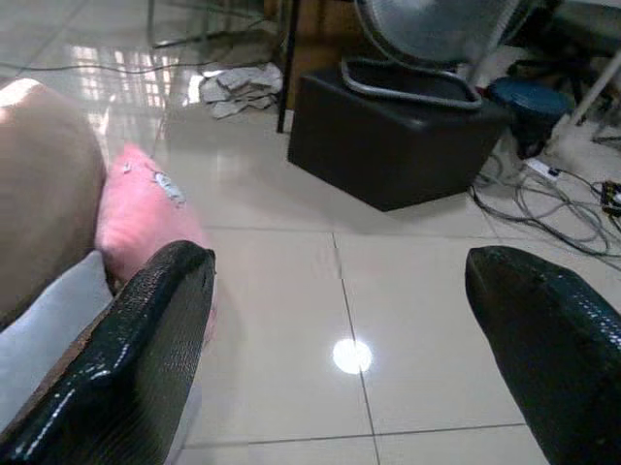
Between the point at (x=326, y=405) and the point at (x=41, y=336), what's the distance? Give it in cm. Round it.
54 cm

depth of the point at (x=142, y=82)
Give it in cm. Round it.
150 cm

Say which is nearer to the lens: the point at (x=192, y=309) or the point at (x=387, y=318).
the point at (x=192, y=309)

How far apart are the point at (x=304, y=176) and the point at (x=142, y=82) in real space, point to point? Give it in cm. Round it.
78 cm

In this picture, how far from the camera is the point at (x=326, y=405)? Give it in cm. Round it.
79 cm

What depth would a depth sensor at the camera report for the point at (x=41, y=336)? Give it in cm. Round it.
43 cm

